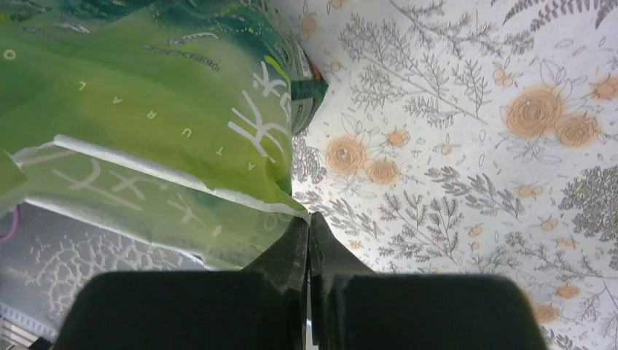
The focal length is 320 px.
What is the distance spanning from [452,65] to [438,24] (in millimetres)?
36

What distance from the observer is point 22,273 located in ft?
1.658

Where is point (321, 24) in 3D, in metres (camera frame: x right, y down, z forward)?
(0.009, -0.136, 0.276)

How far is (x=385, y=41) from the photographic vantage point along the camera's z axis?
10.74 inches

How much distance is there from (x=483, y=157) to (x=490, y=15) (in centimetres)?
12.2

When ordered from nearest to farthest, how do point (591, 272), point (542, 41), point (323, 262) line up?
point (323, 262) < point (542, 41) < point (591, 272)

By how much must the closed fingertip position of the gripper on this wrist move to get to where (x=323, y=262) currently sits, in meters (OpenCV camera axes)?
(0.004, 0.004, -0.065)

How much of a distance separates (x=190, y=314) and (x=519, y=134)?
329 mm

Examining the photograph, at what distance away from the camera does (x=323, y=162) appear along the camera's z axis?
33.2 cm

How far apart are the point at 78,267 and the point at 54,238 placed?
57 mm

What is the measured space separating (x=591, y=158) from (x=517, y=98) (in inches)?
3.57

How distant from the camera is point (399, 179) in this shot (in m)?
0.324

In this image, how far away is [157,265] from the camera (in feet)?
1.441

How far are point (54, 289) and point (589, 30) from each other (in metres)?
0.752

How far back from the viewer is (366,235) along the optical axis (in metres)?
0.360

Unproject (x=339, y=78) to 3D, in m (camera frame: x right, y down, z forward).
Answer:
(0.026, -0.093, 0.293)

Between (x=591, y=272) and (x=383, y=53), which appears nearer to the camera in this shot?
(x=383, y=53)

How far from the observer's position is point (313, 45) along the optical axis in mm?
285

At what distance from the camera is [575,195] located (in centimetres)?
29.9

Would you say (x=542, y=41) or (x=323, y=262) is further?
(x=542, y=41)

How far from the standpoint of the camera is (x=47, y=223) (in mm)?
445

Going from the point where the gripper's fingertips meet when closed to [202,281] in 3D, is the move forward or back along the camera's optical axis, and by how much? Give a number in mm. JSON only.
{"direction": "back", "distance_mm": 115}

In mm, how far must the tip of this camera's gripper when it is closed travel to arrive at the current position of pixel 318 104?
172

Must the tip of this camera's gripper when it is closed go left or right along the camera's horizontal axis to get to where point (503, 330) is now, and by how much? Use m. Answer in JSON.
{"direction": "right", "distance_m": 0.019}

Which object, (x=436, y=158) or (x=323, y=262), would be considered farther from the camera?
(x=436, y=158)

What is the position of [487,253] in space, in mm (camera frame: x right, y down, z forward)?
(192, 82, 342)

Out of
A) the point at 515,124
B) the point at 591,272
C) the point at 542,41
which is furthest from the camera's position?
the point at 591,272
